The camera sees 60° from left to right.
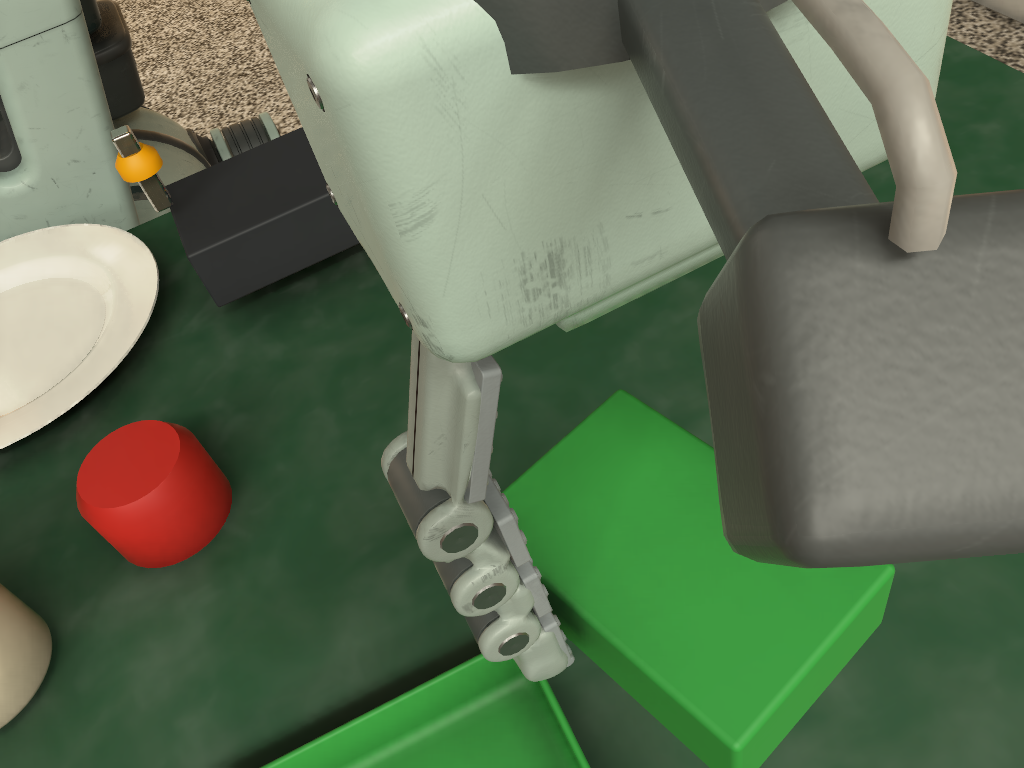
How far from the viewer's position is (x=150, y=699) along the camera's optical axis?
42.5 cm

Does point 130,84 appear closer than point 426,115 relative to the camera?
No

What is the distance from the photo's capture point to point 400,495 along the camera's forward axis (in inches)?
6.74

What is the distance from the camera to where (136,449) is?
46.5 cm

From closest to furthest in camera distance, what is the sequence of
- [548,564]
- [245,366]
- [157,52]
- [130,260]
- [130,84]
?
[548,564]
[245,366]
[130,260]
[130,84]
[157,52]

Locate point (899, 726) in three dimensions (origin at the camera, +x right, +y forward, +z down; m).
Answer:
(0.154, 0.352, 0.136)

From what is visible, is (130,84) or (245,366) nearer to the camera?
(245,366)

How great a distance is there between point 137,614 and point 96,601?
28 millimetres

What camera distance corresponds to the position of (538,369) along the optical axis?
514 mm

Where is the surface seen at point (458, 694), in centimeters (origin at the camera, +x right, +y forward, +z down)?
(-2.3, 37.9, 13.3)

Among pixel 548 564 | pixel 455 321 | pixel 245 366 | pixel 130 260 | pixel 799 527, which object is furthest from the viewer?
pixel 130 260

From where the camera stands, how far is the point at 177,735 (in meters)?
0.410

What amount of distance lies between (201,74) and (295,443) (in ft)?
7.752

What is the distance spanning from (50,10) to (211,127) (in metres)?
1.793

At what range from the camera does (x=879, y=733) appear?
0.352m

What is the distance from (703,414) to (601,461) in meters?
0.239

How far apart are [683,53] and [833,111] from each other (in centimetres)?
4.7

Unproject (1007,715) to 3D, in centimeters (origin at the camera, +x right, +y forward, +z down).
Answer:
(19.4, 34.7, 13.0)

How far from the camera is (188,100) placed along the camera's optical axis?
2.460 meters

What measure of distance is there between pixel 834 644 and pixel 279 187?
0.468 meters

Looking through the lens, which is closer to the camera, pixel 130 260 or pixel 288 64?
pixel 288 64

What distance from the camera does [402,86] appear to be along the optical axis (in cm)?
8.9

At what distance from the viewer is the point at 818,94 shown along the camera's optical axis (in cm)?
11.4
